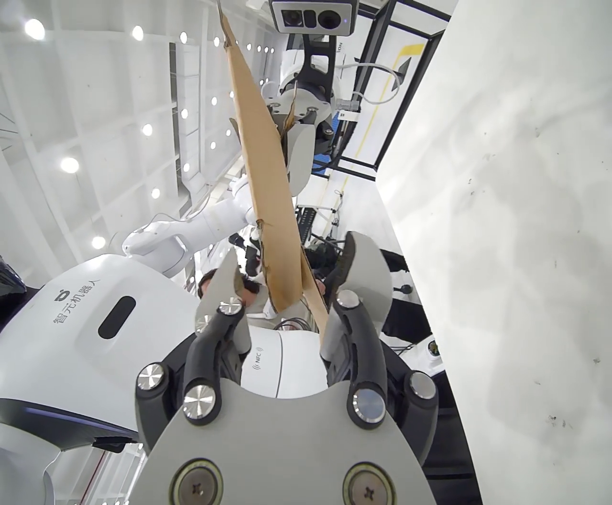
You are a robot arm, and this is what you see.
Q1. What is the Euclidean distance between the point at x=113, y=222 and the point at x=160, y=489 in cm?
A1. approximately 441 centimeters

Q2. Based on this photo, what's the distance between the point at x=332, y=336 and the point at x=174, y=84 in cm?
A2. approximately 502 centimeters

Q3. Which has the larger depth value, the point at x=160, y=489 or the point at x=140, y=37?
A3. the point at x=140, y=37

